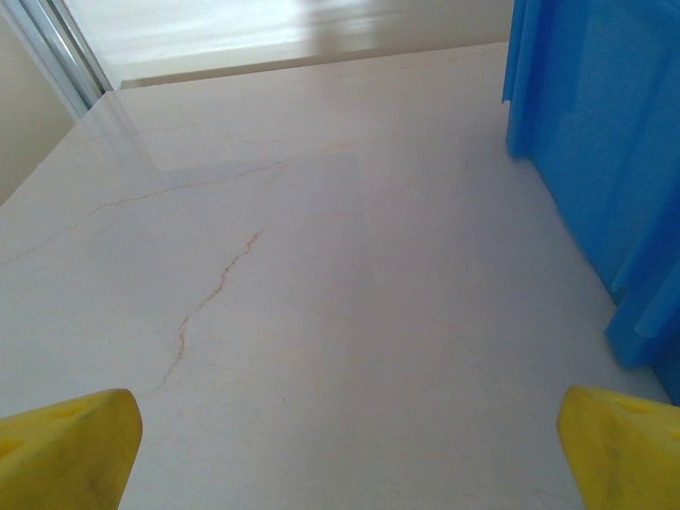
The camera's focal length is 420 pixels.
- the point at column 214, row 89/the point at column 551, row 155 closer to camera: the point at column 551, row 155
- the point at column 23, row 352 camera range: 0.21 m
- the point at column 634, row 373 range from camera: 0.16 m
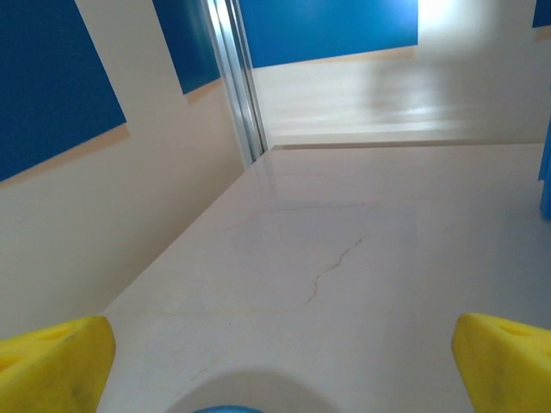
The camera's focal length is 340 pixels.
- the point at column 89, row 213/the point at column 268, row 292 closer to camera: the point at column 268, row 292
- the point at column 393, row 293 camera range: 0.26 m
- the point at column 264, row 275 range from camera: 0.31 m
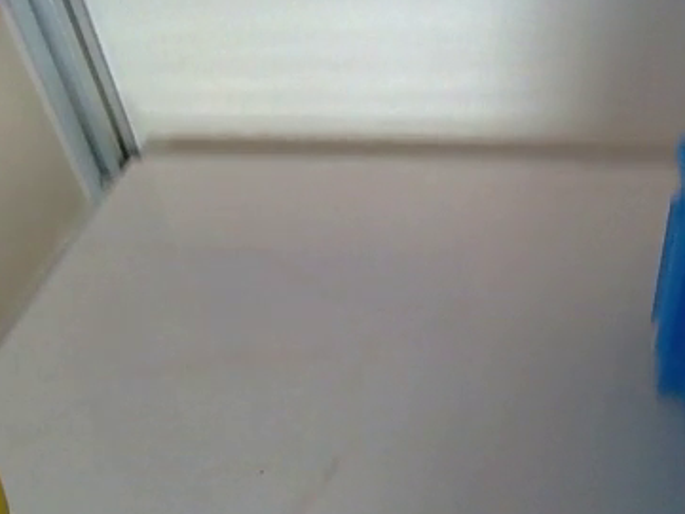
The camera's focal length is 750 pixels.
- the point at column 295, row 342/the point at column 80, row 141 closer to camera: the point at column 295, row 342
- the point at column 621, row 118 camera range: 0.48 m
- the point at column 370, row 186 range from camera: 0.48 m
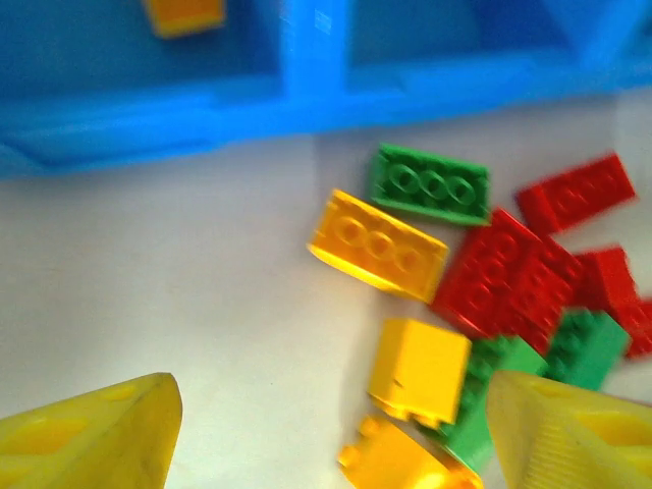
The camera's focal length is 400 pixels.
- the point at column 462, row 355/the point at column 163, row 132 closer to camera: the point at column 163, row 132
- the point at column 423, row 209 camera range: 0.20 m
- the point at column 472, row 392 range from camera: 0.19 m
